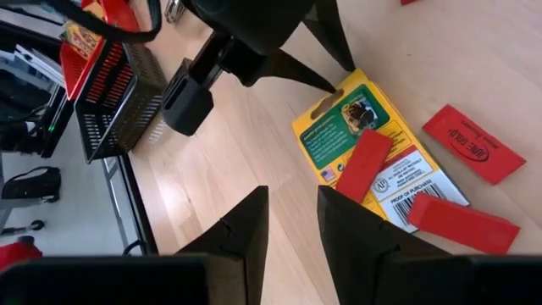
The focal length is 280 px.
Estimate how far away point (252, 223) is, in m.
0.073
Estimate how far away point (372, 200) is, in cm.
17.7
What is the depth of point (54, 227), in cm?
290.6
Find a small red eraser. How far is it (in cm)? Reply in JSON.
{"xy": [463, 224], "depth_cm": 14.7}
